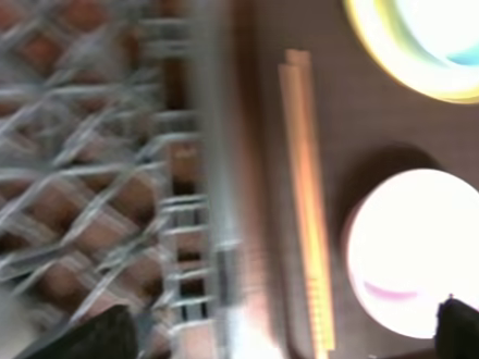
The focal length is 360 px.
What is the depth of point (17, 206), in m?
0.235
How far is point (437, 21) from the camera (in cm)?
30.3
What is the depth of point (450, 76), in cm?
29.8
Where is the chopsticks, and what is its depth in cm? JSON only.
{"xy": [307, 196], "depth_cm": 28.0}
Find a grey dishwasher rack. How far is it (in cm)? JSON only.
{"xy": [61, 143], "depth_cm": 23.9}
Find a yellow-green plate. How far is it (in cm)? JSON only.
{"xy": [452, 45], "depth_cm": 30.7}
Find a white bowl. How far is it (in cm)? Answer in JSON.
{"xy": [425, 250], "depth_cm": 29.6}
